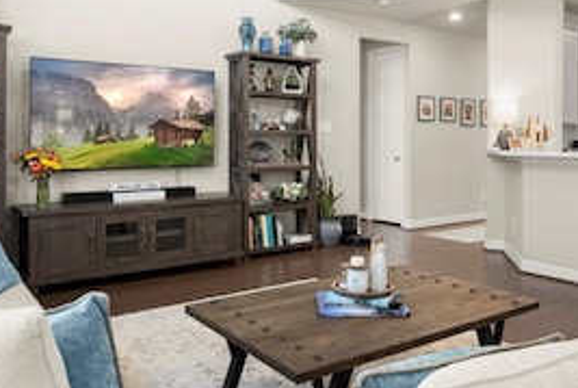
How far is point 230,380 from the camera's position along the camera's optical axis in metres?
2.57

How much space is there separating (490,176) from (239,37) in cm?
290

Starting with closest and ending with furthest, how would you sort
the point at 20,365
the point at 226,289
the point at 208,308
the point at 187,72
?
the point at 20,365
the point at 208,308
the point at 226,289
the point at 187,72

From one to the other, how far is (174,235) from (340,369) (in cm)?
336

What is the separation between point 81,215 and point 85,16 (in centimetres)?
177

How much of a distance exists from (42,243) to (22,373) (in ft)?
11.9

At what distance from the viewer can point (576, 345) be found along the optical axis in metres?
0.95

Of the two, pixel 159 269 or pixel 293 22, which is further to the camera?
pixel 293 22

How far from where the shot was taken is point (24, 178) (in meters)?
4.92

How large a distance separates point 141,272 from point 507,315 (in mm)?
3376

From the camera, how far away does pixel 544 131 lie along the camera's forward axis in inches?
215

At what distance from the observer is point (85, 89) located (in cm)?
501

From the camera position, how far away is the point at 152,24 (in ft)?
17.7

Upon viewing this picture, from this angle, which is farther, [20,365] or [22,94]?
[22,94]

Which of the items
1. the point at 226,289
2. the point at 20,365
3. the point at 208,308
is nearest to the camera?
the point at 20,365

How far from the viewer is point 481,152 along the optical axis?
810 centimetres

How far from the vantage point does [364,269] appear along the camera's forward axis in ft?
8.53

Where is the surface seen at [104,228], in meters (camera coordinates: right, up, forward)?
(-1.45, -0.26, 4.77)

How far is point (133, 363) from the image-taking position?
3.09 meters

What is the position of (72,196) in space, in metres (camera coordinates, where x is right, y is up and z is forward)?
(-1.73, 0.00, 4.80)

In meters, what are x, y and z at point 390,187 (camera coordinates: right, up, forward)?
(1.36, 0.11, 7.64)

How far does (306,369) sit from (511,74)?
15.4 ft

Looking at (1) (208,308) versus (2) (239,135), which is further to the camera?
(2) (239,135)
